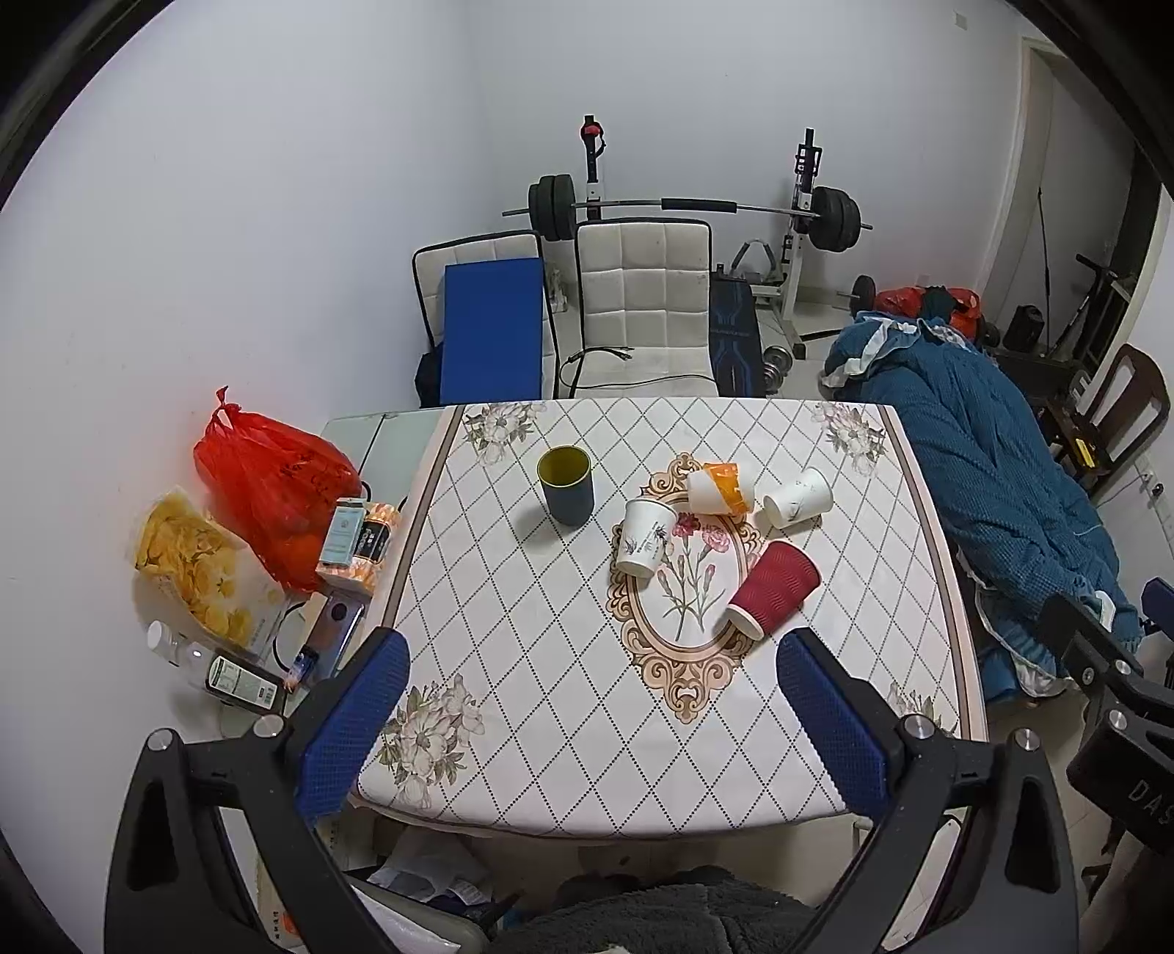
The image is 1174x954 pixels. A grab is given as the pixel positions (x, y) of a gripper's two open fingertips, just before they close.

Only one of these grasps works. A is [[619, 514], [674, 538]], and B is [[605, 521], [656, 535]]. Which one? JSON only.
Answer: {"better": "A", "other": "finger_hits_object"}

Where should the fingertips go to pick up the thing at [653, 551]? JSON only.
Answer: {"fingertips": [[614, 534], [674, 547]]}

